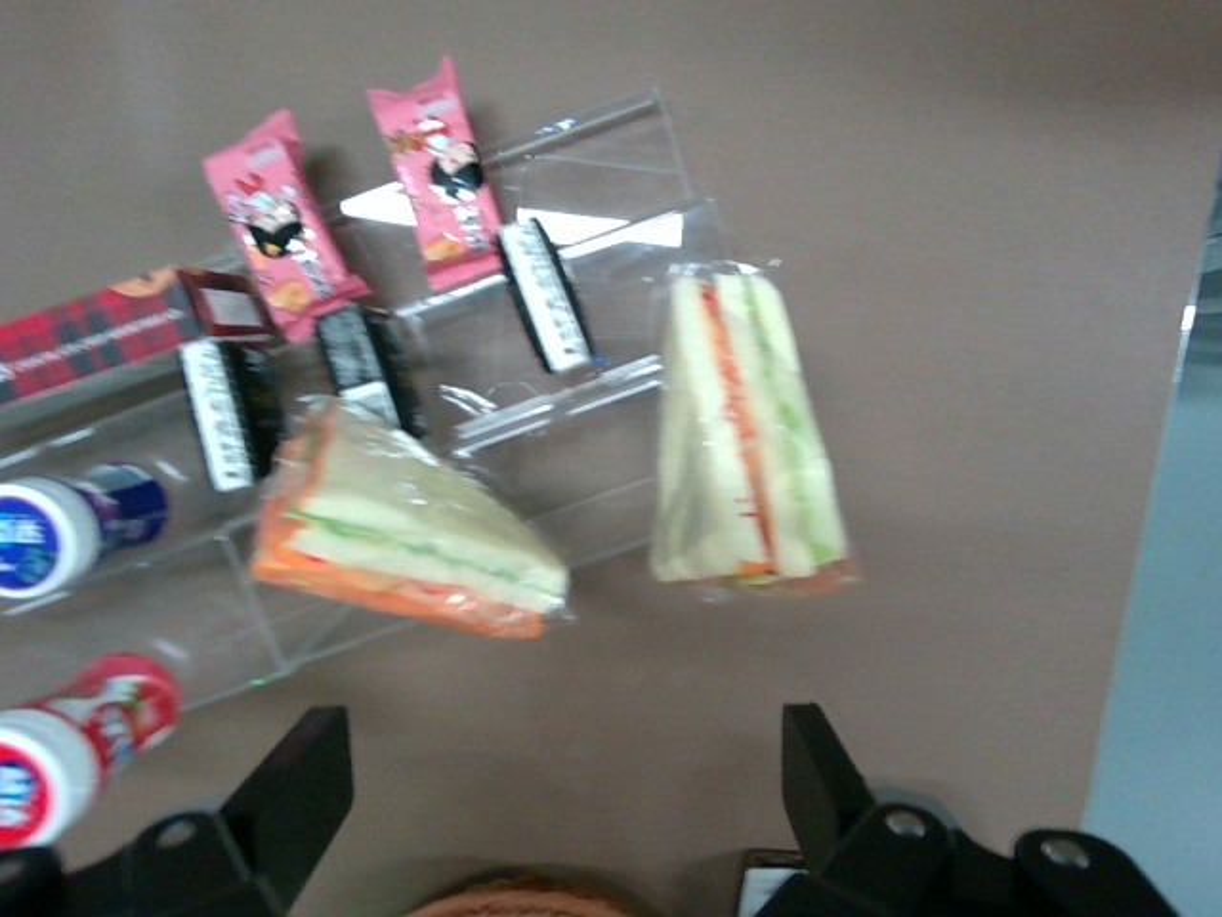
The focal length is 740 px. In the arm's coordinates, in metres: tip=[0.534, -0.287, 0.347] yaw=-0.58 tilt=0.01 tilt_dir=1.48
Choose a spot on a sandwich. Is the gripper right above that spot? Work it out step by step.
Sandwich: pixel (749, 511)
Where the gripper would land: (611, 477)
Error right in the image ~ 0.054 m
Error up in the image ~ 0.021 m, after correcting for the viewing angle (in raw pixels, the point is below the landing spot)
Image right, in the arm's axes = (cos(yaw), sin(yaw)) = (cos(-0.58), sin(-0.58)) = (0.836, -0.548)
Image up, in the arm's axes = (-sin(yaw), cos(yaw)) = (0.548, 0.836)
Move = error right * image right + error up * image up = 0.054 * (0.836, -0.548) + 0.021 * (0.548, 0.836) = (0.057, -0.012) m
New position = tip + move = (0.534, -0.287) + (0.057, -0.012) = (0.591, -0.299) m
Distance to move = sqrt(0.057**2 + (-0.012)**2) = 0.058 m
Lined up (within 0.02 m)? 0.058 >= 0.02, so no
